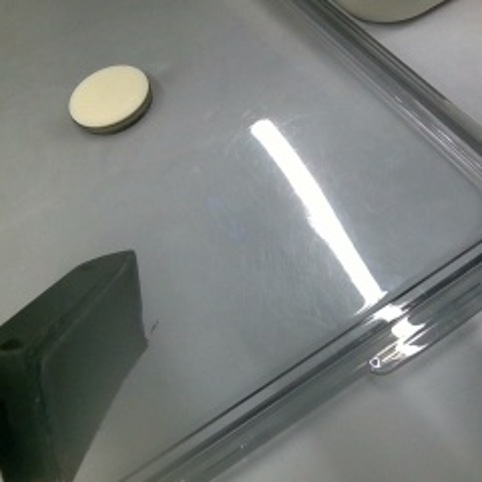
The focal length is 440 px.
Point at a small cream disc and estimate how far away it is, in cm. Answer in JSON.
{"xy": [109, 97], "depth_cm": 18.1}
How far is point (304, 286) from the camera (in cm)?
13.3
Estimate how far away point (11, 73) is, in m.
0.208
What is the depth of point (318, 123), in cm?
16.4
